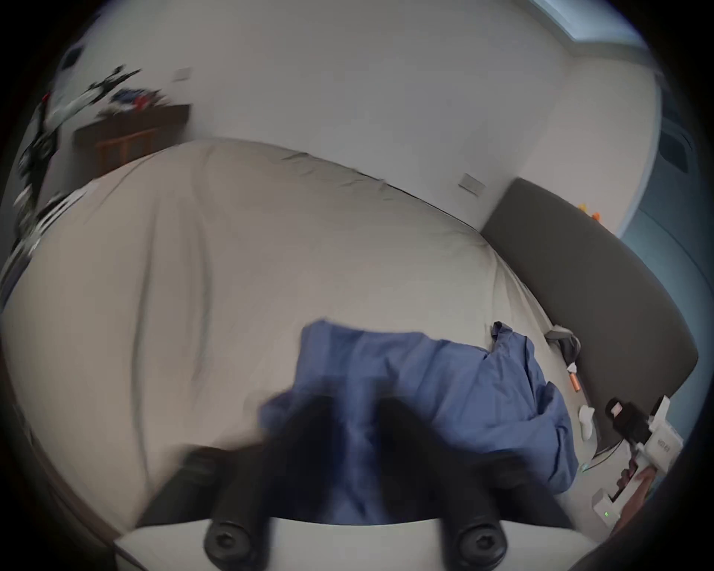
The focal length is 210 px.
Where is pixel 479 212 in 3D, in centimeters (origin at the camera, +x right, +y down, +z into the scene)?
(85.5, -52.4, 127.1)

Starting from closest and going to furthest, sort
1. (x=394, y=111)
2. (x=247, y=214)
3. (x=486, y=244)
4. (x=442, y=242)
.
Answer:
(x=247, y=214) → (x=442, y=242) → (x=394, y=111) → (x=486, y=244)

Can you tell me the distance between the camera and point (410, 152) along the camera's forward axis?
1.071 meters

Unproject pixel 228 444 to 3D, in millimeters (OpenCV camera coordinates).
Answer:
(-129, 158, 147)

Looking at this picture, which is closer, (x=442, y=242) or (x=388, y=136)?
(x=442, y=242)

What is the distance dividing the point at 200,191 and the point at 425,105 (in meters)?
1.198

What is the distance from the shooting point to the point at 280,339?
0.855 ft

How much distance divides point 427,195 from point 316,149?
74.7 cm

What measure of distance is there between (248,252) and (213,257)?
0.215ft

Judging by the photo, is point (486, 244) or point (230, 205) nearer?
point (230, 205)

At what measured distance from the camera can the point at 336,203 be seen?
0.661 m

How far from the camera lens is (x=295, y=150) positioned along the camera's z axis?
1075mm

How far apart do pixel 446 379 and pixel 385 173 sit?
1.219m

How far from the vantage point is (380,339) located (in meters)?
0.294

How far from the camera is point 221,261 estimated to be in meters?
0.310

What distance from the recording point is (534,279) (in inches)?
31.71

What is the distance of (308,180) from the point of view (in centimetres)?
74.4

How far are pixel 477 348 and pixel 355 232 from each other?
41.0 centimetres

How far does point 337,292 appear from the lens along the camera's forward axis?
0.365 meters

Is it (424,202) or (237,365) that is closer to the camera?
(237,365)

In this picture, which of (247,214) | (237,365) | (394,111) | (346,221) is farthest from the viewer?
(394,111)

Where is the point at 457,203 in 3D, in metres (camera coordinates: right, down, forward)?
(0.676, -0.557, 1.252)

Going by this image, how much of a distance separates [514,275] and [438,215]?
534mm
